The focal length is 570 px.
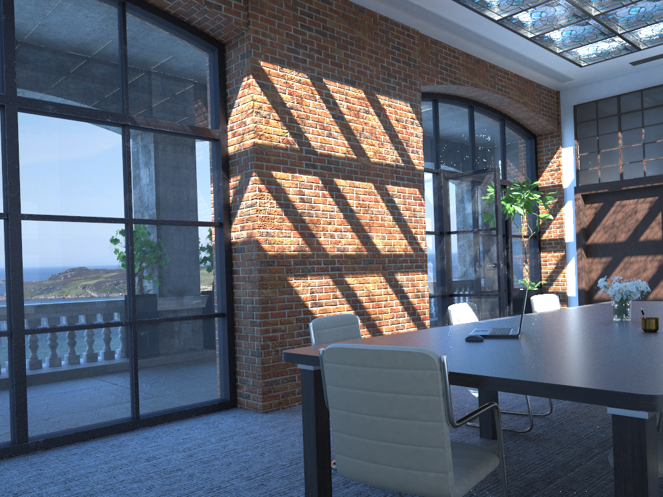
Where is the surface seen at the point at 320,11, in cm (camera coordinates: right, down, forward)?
(-11, -254, 561)

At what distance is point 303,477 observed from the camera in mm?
3399

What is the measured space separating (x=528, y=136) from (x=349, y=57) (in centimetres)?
459

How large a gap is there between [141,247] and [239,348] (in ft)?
4.12

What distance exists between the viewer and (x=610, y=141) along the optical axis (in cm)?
861

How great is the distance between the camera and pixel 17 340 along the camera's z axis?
160 inches

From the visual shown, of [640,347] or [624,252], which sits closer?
[640,347]

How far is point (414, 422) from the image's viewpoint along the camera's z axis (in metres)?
2.09

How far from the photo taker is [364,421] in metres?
2.21

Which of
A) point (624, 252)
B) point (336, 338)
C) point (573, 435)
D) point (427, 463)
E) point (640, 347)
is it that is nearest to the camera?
point (427, 463)

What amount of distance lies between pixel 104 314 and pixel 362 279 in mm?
2537

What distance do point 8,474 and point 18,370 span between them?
0.74 m

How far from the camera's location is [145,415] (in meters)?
4.76

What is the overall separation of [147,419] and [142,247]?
1.41m

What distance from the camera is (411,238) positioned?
6.48 metres

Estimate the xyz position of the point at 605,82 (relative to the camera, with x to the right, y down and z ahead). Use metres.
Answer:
(4.14, -2.86, 8.69)

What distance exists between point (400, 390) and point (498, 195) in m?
5.51

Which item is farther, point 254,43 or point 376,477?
point 254,43

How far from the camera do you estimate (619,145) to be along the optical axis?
27.9ft

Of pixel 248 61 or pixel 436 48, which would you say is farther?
pixel 436 48

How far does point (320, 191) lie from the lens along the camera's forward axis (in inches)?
218

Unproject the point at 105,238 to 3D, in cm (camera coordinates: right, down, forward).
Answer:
(-180, -26, 458)

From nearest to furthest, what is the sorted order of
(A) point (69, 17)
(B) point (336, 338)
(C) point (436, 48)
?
1. (B) point (336, 338)
2. (A) point (69, 17)
3. (C) point (436, 48)
